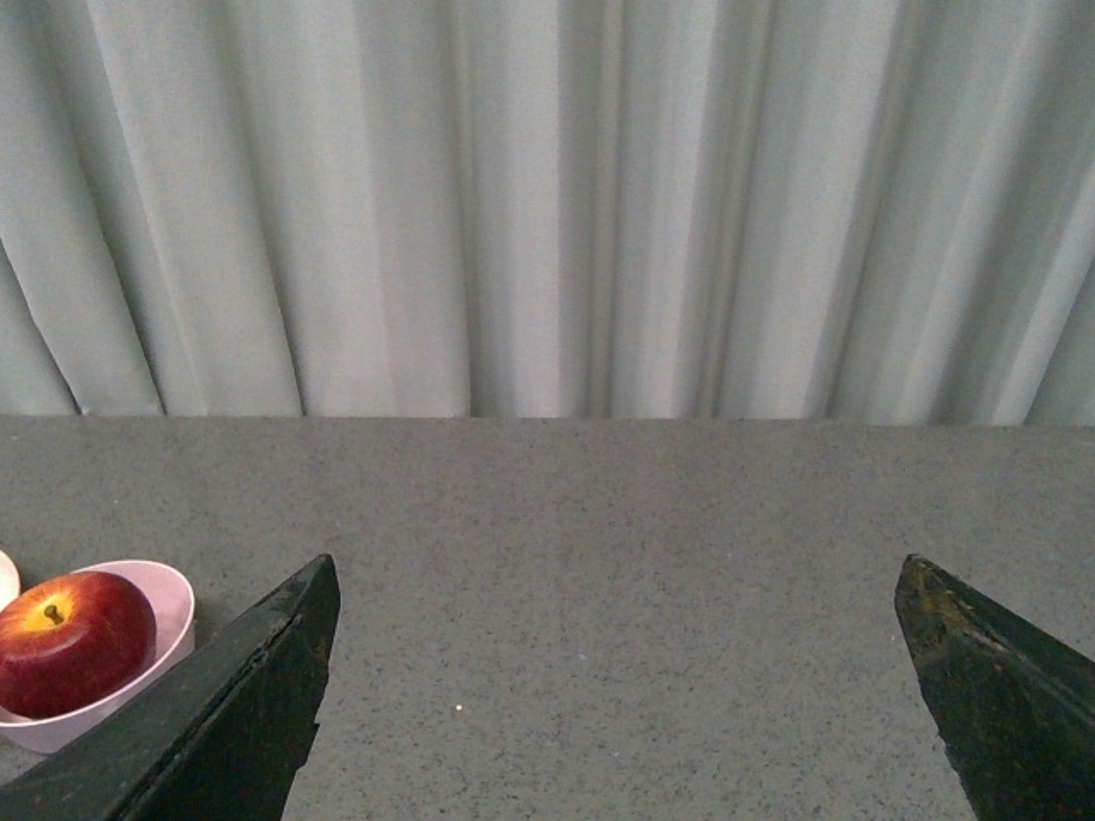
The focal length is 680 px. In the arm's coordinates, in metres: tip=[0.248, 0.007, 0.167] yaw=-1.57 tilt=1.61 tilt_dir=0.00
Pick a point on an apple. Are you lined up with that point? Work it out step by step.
Apple: pixel (77, 633)
Spot straight below the gripper: below the picture
Offset right in the picture: about -0.262 m
Offset up in the picture: about 0.186 m
Picture right, in the arm's axes = (cos(yaw), sin(yaw)) = (cos(-1.57), sin(-1.57)) = (0.001, -1.000)
Picture up, in the arm's axes = (-sin(yaw), cos(yaw)) = (1.000, 0.001)
Move = offset right * picture right + offset up * picture up = -0.262 * (0.001, -1.000) + 0.186 * (1.000, 0.001) = (0.186, 0.262) m
Goal = tip + move = (0.248, 0.007) + (0.186, 0.262) = (0.434, 0.269) m
Length of the move = sqrt(0.186^2 + 0.262^2) = 0.321 m
Lined up (within 0.02 m)? 0.321 >= 0.02, so no
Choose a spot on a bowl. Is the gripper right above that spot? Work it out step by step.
Bowl: pixel (161, 582)
Spot straight below the gripper: below the picture
Offset right in the picture: about -0.267 m
Offset up in the picture: about 0.265 m
Picture right, in the arm's axes = (cos(yaw), sin(yaw)) = (cos(-1.57), sin(-1.57)) = (0.001, -1.000)
Picture up, in the arm's axes = (-sin(yaw), cos(yaw)) = (1.000, 0.001)
Move = offset right * picture right + offset up * picture up = -0.267 * (0.001, -1.000) + 0.265 * (1.000, 0.001) = (0.265, 0.267) m
Goal = tip + move = (0.248, 0.007) + (0.265, 0.267) = (0.513, 0.274) m
Length of the move = sqrt(0.265^2 + 0.267^2) = 0.376 m
Lined up (within 0.02 m)? 0.376 >= 0.02, so no
